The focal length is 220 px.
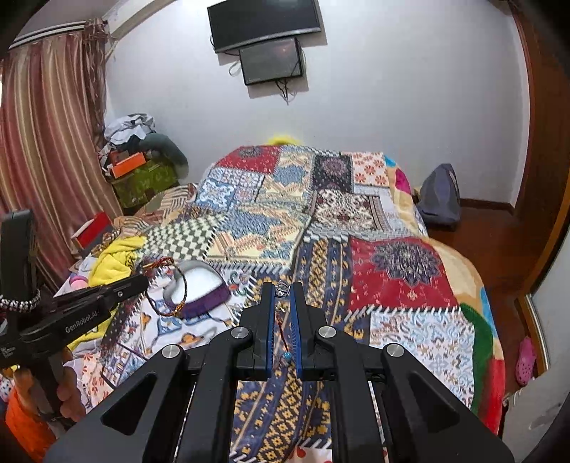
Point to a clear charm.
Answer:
(282, 287)

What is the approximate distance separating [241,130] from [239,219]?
1.291m

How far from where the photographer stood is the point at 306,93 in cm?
123.3

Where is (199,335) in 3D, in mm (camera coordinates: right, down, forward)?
(-111, 141, 274)

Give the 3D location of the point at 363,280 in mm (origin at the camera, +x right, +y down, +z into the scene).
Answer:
(121, 63, 292)

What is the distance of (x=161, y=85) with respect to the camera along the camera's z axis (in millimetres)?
1337

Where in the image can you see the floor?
(484, 237)

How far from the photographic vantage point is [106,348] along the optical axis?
24.6cm

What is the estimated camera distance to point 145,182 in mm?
1471

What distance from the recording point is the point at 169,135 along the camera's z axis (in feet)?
5.326

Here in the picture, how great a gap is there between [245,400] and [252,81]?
5.128 ft

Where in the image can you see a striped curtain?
[42,135]

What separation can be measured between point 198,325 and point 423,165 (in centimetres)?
168.2

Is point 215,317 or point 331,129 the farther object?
point 331,129

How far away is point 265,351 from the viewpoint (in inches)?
2.79

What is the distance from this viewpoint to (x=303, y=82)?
1189 mm

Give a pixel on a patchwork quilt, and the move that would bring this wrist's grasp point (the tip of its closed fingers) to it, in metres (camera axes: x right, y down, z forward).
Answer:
(392, 263), offset (0.161, 0.004, 0.153)

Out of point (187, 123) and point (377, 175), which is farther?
point (187, 123)

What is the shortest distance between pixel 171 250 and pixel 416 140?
158.2 cm

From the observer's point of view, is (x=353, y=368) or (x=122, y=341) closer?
(x=353, y=368)

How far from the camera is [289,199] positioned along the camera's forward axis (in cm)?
68.6
